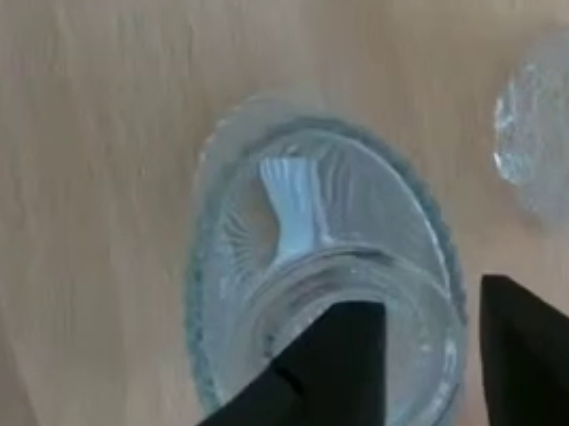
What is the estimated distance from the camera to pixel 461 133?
0.569ft

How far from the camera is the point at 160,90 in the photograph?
0.537 ft

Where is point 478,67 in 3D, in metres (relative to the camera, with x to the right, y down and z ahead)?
(0.049, -0.037, 0.170)

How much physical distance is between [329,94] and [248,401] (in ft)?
0.365

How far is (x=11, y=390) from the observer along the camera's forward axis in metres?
0.221

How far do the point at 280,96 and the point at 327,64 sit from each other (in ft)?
0.045

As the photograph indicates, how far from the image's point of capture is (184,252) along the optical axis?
17.3cm

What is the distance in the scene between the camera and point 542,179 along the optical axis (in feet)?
0.504

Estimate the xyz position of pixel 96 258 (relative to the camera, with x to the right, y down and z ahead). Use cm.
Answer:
(-4.4, 1.1, 17.1)

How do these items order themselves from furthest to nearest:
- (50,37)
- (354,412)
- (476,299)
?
(476,299) > (50,37) > (354,412)

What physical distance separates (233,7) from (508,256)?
3.78 inches

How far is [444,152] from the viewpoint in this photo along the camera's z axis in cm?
17.4

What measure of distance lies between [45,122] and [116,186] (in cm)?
2.1

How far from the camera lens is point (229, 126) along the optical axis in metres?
0.166

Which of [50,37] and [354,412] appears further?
[50,37]

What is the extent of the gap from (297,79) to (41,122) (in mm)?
59

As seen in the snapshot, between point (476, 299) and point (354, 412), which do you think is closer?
point (354, 412)

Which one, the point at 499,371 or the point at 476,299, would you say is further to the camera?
the point at 476,299

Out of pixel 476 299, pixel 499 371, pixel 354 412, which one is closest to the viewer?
pixel 354 412

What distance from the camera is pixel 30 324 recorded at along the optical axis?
172 millimetres

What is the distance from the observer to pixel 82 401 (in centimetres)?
17.8

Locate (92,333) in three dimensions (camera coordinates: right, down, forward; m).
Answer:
(-0.046, 0.029, 0.175)
